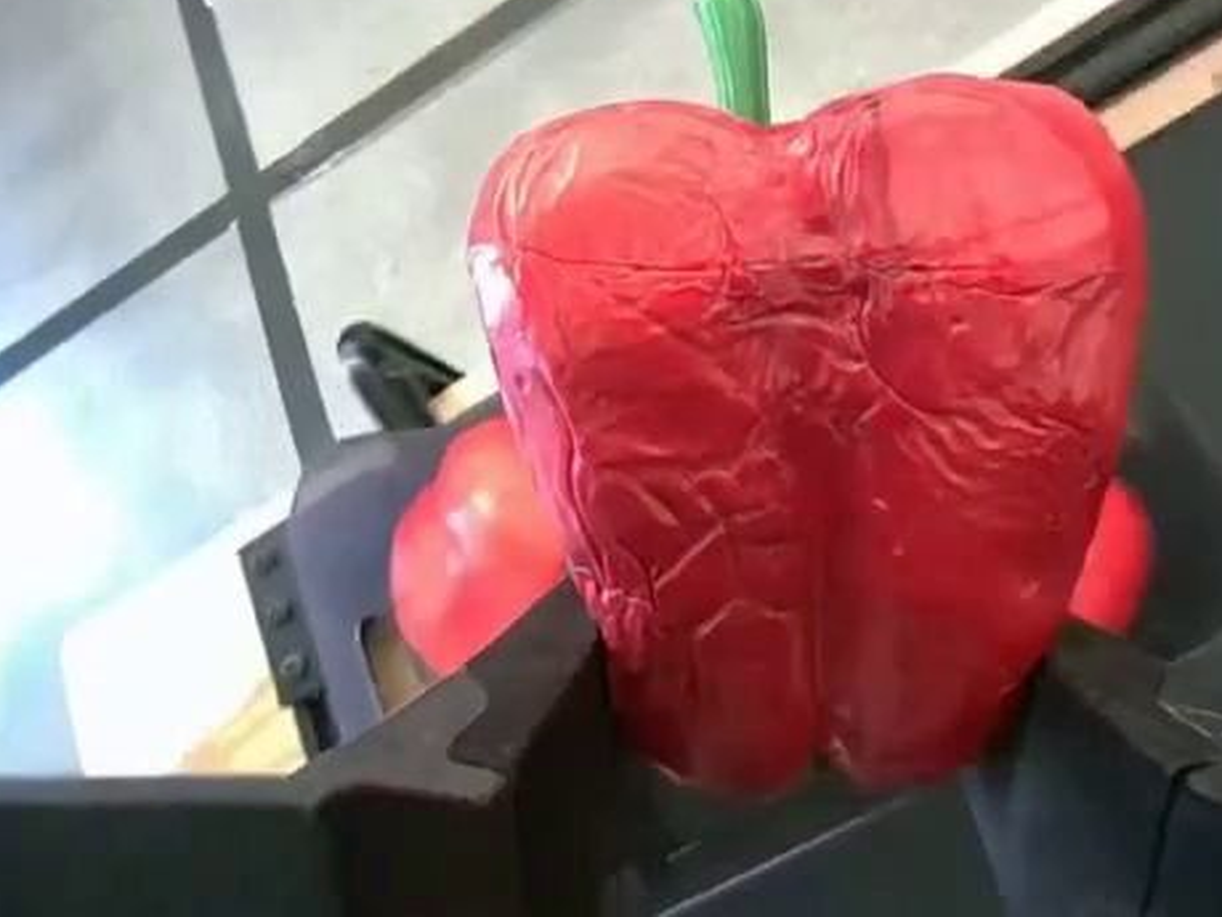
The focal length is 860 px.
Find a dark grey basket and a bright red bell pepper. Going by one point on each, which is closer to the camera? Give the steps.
Dark grey basket: at (325, 586), depth ~ 24.5 cm
Bright red bell pepper: at (808, 389), depth ~ 7.0 cm
Compare the depths: 7.0 < 24.5
Answer: bright red bell pepper
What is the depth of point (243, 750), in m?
0.321
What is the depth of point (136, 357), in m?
1.639
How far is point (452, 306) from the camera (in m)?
1.418
